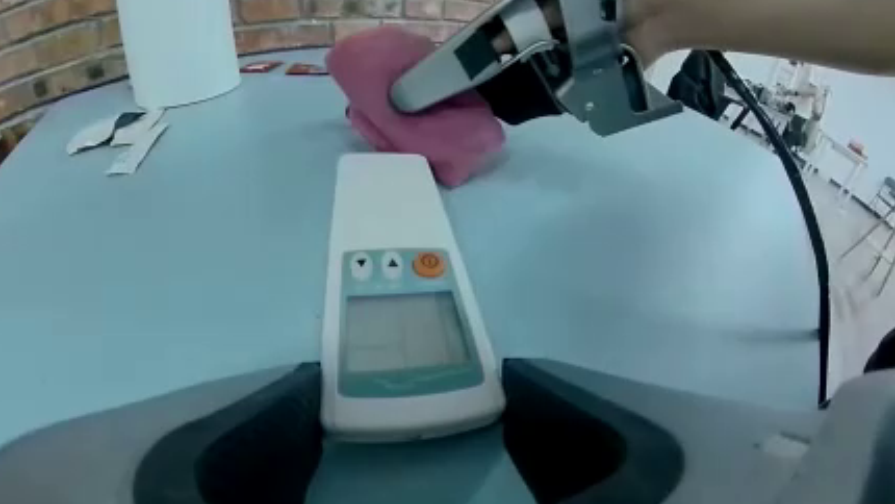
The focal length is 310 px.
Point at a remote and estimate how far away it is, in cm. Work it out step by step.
Position in the image: (398, 292)
Opposite edges: (325, 296), (473, 296)
Size in pixels = 473 − 325 = 148 px
True size ≈ 5.4 cm
Distance = focal length × true size ÷ size in pixels = 310 × 5.4 ÷ 148 = 11.3 cm
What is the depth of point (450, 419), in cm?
8.0
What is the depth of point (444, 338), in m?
0.10
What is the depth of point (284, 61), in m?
0.48
